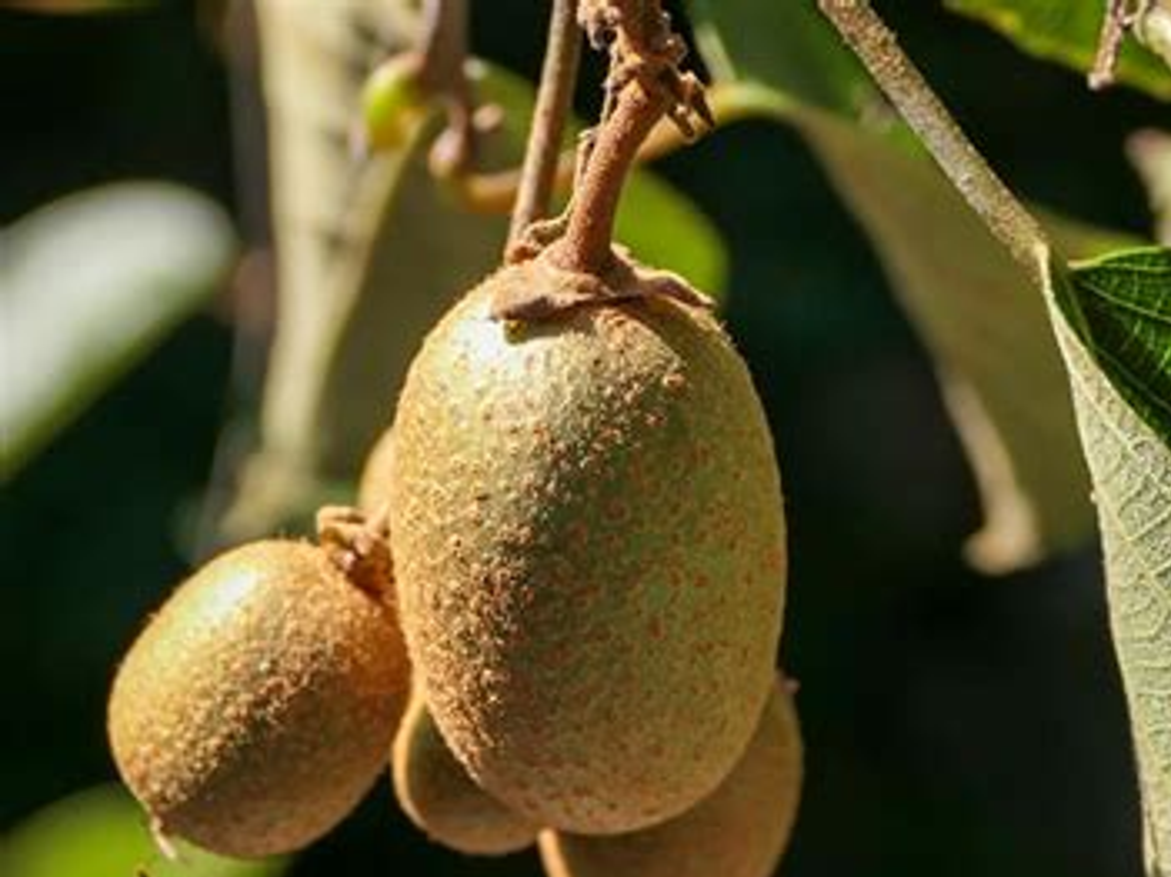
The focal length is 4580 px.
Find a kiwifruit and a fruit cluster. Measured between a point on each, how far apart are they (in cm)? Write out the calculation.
Kiwifruit: at (592, 551), depth: about 29.6 cm
Fruit cluster: at (512, 628), depth: about 29.8 cm
Offset in the image plane: about 0.7 cm
Depth offset = 29.8 - 29.6 = 0.2 cm
Total distance = sqrt(offset in the image plane^2 + depth offset^2) = sqrt(0.7^2 + 0.2^2) = 0.7 cm
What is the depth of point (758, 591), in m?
0.302
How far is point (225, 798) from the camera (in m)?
0.335
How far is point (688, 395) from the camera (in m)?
0.298
